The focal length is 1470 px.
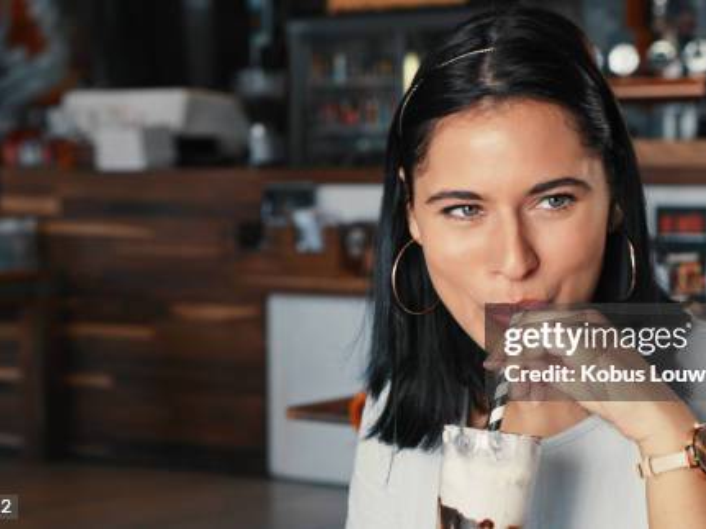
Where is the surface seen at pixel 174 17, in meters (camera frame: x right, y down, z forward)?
(-1.20, -1.67, 9.94)

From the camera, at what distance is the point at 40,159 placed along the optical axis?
7.34 m

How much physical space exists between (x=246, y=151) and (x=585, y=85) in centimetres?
731

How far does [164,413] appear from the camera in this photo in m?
6.58

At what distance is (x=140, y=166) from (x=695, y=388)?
6.15 metres

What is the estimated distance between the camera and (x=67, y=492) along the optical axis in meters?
6.06

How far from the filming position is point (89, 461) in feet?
22.2

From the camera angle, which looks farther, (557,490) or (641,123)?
(641,123)

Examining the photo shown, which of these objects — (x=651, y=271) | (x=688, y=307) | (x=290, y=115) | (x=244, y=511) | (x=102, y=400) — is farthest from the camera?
(x=290, y=115)

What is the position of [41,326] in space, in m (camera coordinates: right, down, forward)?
(-1.42, 0.28, 6.72)

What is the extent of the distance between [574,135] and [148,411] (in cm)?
569

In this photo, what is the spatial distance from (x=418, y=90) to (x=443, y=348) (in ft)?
0.82

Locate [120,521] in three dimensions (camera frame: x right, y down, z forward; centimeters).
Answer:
(-86, 95, 546)

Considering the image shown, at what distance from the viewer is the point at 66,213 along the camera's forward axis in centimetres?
674

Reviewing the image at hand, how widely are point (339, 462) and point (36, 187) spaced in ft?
6.45

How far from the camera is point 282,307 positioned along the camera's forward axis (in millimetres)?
6175

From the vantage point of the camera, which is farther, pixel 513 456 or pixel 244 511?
pixel 244 511

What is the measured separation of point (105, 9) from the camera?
9.81m

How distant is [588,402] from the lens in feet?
2.50

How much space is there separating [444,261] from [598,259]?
123mm

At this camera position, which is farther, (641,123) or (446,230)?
(641,123)

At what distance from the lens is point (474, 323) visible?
1.14 meters

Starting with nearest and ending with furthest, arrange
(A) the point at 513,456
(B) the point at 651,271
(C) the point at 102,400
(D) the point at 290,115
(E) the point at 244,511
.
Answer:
1. (A) the point at 513,456
2. (B) the point at 651,271
3. (E) the point at 244,511
4. (C) the point at 102,400
5. (D) the point at 290,115
